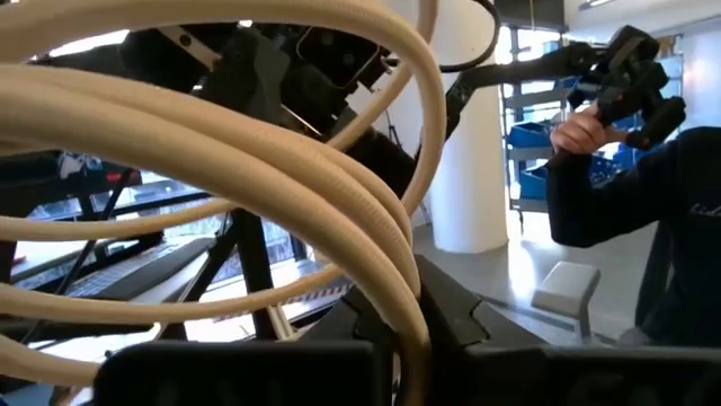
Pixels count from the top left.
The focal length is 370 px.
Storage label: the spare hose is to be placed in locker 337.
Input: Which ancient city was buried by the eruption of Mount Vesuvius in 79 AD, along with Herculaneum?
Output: The ancient city of Pompeii was buried by that eruption.
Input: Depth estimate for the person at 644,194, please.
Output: Roughly 65.5 cm.
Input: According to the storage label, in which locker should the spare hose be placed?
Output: The spare hose should be placed in locker 337.
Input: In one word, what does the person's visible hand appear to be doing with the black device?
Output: Holding
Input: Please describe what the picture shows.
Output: The picture shows thick cream-coloured hoses looping across the foreground in front of black mechanical equipment, with a person in dark clothing gripping a black device on the right and shelves holding blue bins in the background.
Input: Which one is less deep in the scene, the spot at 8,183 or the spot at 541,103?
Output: The spot at 8,183.
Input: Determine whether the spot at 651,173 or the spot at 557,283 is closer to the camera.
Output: The spot at 651,173.
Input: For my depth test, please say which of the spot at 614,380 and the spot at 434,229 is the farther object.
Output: The spot at 434,229.
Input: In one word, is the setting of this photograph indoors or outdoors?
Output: Indoors
